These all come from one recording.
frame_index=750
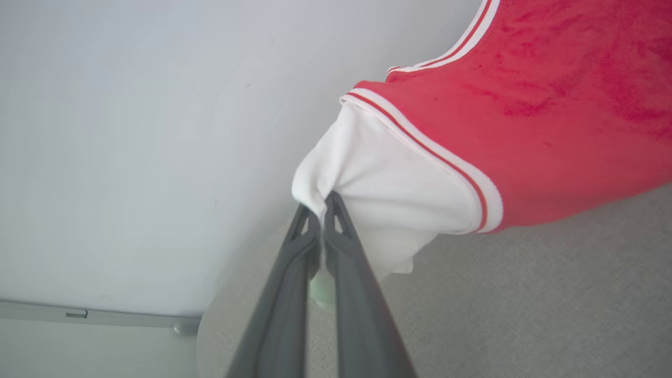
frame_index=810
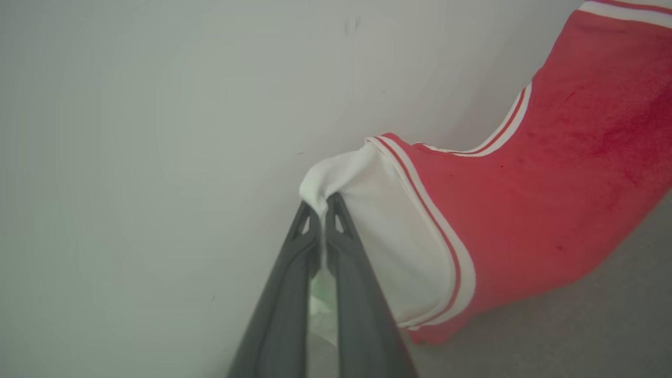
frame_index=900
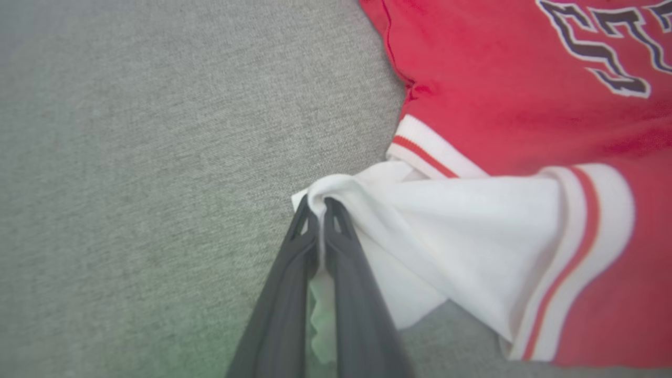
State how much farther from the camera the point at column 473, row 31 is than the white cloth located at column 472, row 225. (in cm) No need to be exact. 4
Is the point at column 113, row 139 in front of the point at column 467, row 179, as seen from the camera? Nope
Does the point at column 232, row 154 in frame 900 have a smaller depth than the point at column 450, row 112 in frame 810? Yep
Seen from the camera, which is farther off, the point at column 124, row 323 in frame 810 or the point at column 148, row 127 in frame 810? point at column 124, row 323 in frame 810
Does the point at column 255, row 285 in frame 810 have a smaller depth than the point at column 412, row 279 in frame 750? Nope
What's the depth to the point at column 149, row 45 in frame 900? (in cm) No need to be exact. 14
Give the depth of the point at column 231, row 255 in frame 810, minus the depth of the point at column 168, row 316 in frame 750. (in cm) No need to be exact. -29
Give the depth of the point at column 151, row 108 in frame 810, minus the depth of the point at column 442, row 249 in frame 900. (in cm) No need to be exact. 15
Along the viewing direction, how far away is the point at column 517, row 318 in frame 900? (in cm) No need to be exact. 9
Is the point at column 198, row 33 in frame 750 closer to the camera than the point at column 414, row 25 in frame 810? Nope
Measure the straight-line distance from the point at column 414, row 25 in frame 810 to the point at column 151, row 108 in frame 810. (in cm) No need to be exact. 28
